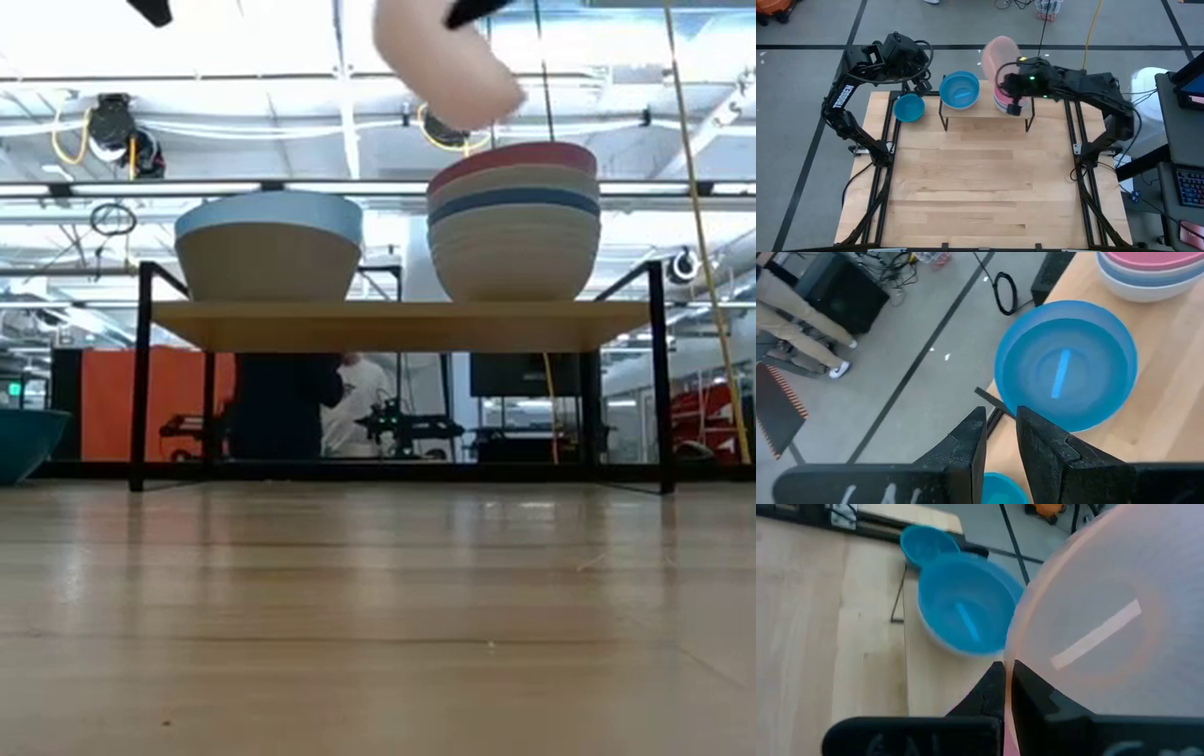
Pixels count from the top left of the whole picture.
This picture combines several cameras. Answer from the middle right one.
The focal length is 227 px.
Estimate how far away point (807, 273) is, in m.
1.850
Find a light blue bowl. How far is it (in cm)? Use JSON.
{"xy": [1068, 363], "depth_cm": 31.8}
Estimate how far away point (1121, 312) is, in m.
0.367
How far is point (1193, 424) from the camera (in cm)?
40.2
